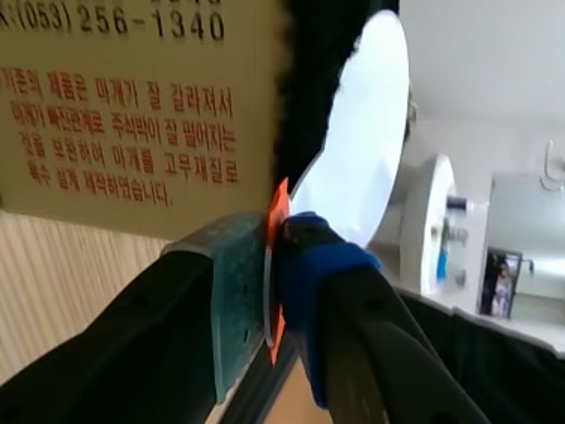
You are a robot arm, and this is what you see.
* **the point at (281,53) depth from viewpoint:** 5 inches.
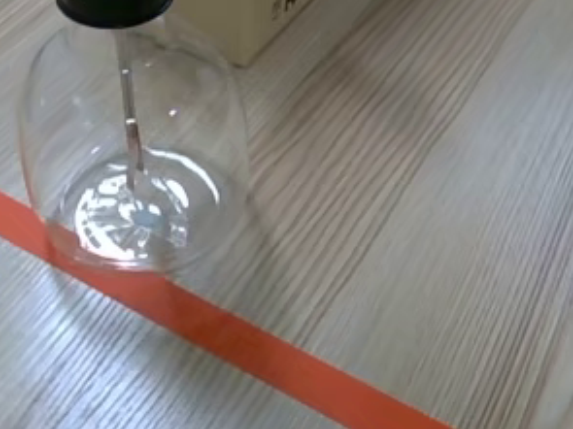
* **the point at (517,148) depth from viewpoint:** 15 inches.
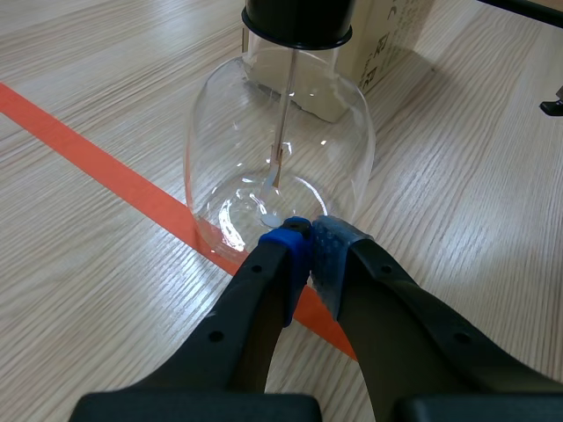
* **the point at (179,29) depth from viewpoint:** 13 inches.
